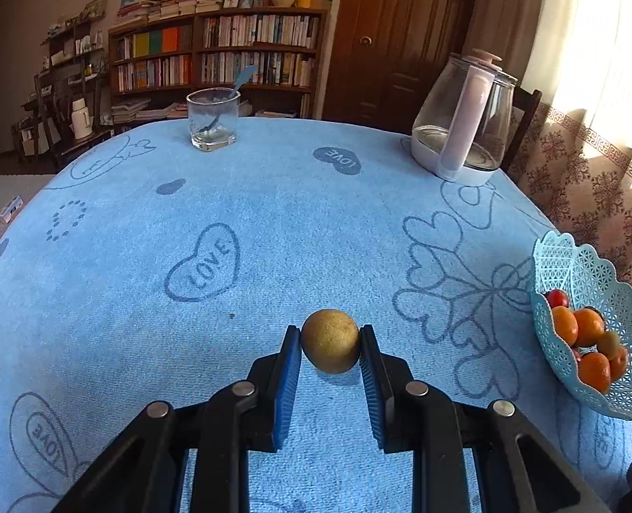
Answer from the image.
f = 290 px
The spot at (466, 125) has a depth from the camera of 282 mm.
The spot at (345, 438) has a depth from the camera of 138 mm.
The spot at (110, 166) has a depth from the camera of 304 mm.
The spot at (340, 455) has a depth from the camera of 130 mm.
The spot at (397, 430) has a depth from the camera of 64 mm.
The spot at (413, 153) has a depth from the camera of 417 mm.
